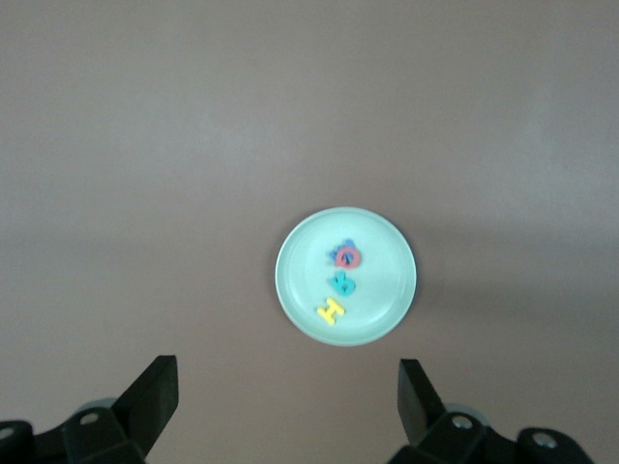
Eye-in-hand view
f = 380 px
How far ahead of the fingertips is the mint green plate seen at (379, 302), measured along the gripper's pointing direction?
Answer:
38.5 cm
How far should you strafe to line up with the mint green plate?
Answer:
10.9 cm to the right
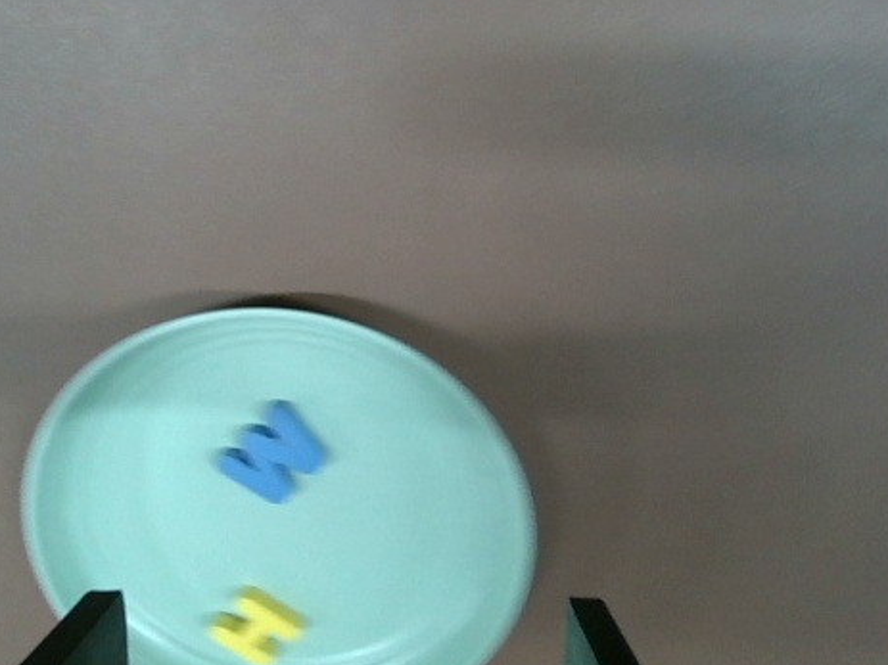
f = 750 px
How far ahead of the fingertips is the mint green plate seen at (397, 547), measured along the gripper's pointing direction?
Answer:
15.2 cm
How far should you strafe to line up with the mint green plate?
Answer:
1.2 cm to the right
